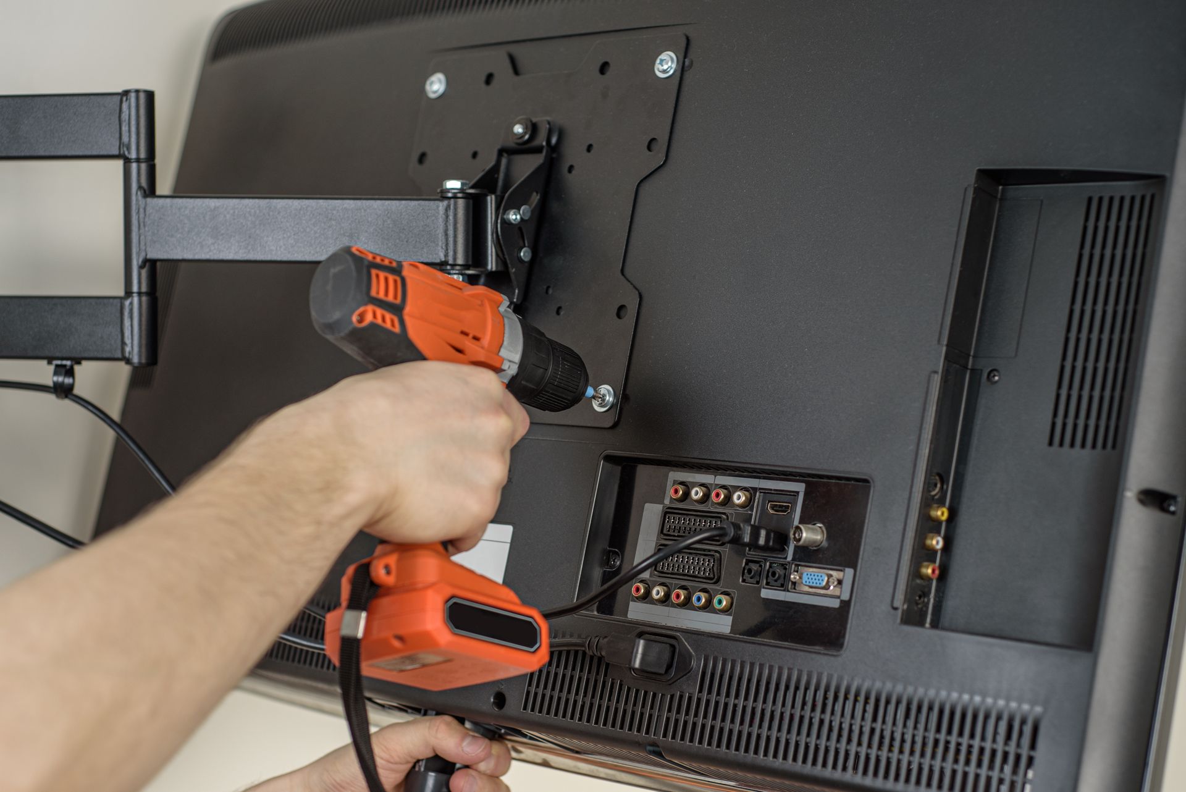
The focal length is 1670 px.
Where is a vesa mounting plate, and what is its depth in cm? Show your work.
Pixel: (580, 179)
Endpoints: (541, 44), (608, 425)
Size in pixels = √((608 - 541)² + (425 - 44)²) = 387 px
True size ≈ 23.6 cm
Distance from the camera = focal length · true size / size in pixels = 1670 · 23.6 / 387 = 101.8 cm
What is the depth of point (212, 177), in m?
1.294
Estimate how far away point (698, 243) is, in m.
0.961
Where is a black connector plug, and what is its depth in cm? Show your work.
Pixel: (636, 652)
Endpoints: (587, 644), (675, 660)
Size in pixels = √((675 - 587)² + (660 - 644)²) = 89 px
True size ≈ 4.9 cm
Distance from the camera = focal length · true size / size in pixels = 1670 · 4.9 / 89 = 91.9 cm
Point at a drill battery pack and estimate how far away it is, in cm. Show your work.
Pixel: (437, 623)
Endpoints: (341, 601), (546, 646)
Size in pixels = √((546 - 341)² + (646 - 601)²) = 210 px
True size ≈ 10.7 cm
Distance from the camera = focal length · true size / size in pixels = 1670 · 10.7 / 210 = 85.1 cm
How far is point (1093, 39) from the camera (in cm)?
85.7
